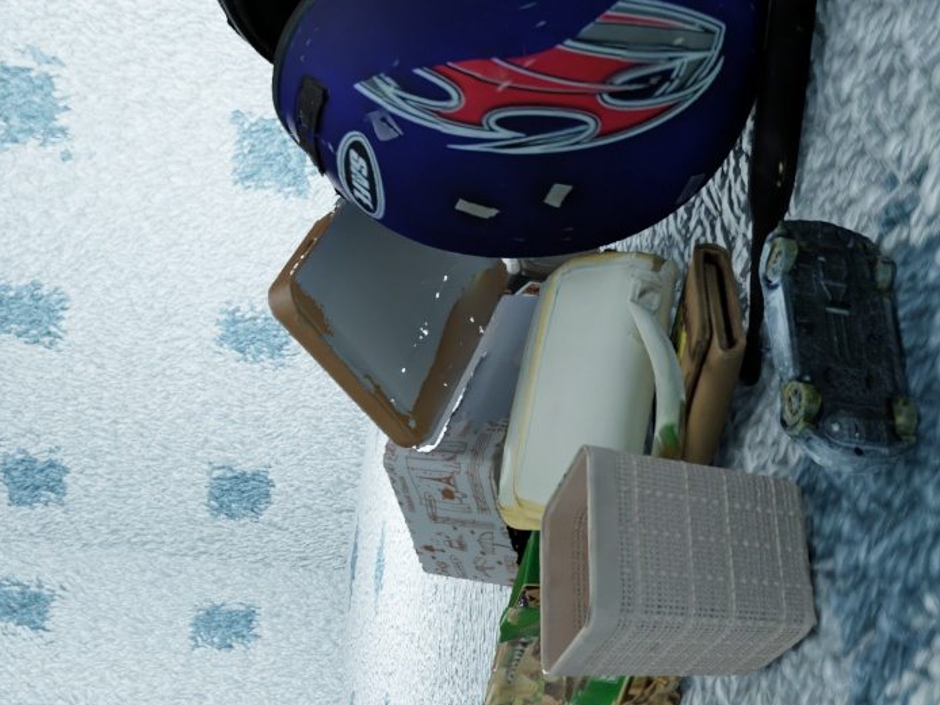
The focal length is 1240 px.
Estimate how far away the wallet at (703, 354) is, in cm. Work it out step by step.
Opposite edges: (710, 243), (707, 465)
Physical size ≈ 12.3 cm
Size in the image = √((710 - 707)² + (465 - 243)²) = 222 px
Depth = focal length · physical size / size in the image = 1240 · 12.3 / 222 = 68.7 cm
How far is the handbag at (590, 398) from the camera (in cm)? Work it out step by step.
Opposite edges: (562, 263), (537, 530)
Physical size ≈ 14.8 cm
Size in the image = √((562 - 537)² + (530 - 263)²) = 268 px
Depth = focal length · physical size / size in the image = 1240 · 14.8 / 268 = 68.5 cm
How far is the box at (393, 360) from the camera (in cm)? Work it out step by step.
Opposite edges: (308, 231), (514, 577)
Physical size ≈ 26.2 cm
Size in the image = √((514 - 308)² + (577 - 231)²) = 403 px
Depth = focal length · physical size / size in the image = 1240 · 26.2 / 403 = 80.6 cm
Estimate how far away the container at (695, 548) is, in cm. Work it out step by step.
Opposite edges: (540, 562), (809, 562)
Physical size ≈ 12.8 cm
Size in the image = 809 - 540 = 269 px
Depth = focal length · physical size / size in the image = 1240 · 12.8 / 269 = 59.0 cm
